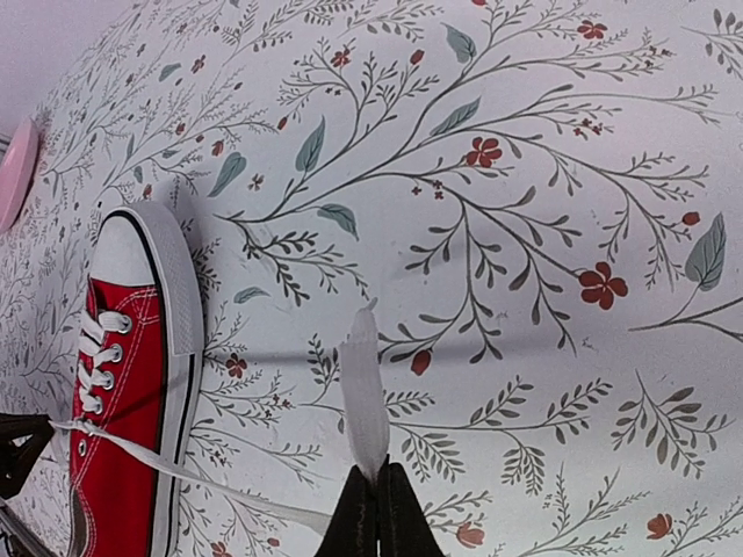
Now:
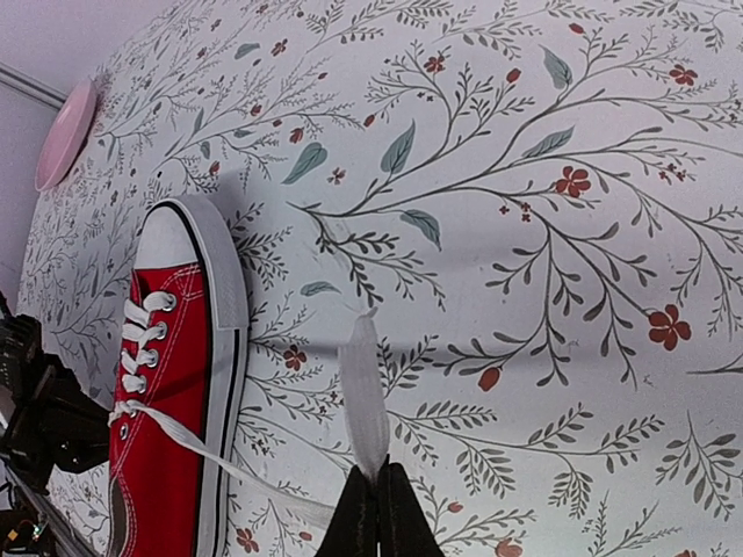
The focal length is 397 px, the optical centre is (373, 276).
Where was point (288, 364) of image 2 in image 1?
[231, 373]
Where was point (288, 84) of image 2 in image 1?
[207, 99]
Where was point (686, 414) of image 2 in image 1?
[635, 374]
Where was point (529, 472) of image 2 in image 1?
[477, 453]
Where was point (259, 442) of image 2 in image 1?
[216, 454]
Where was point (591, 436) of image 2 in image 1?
[535, 409]
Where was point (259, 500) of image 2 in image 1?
[226, 512]
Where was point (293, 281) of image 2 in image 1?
[226, 290]
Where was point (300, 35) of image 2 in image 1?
[216, 49]
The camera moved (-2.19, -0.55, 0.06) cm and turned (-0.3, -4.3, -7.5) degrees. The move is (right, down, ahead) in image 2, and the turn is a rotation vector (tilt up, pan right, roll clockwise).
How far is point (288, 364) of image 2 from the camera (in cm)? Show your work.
Same point in image 1: (231, 373)
Lens distortion: too large to triangulate
Estimated depth: about 20.5 cm
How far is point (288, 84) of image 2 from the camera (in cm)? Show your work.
Same point in image 1: (207, 99)
Lens distortion: too large to triangulate
Estimated depth: about 25.5 cm
